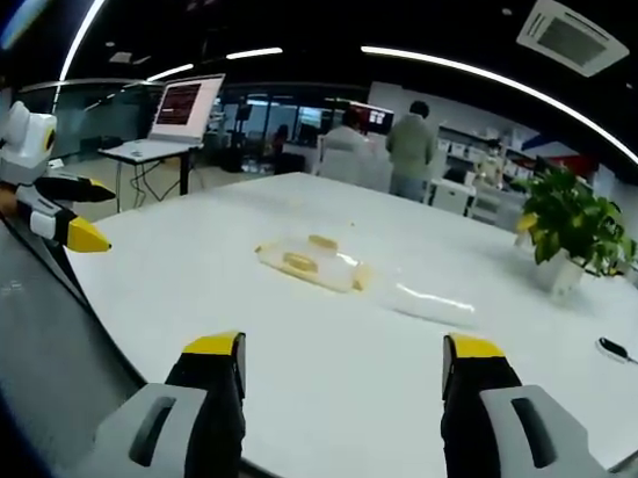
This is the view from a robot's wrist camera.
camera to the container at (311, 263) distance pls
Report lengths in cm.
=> 37.9 centimeters
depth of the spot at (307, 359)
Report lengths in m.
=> 0.245 meters
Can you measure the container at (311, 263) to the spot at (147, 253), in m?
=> 0.297 meters
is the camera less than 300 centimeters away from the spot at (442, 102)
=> No
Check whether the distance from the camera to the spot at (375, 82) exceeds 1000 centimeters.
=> No
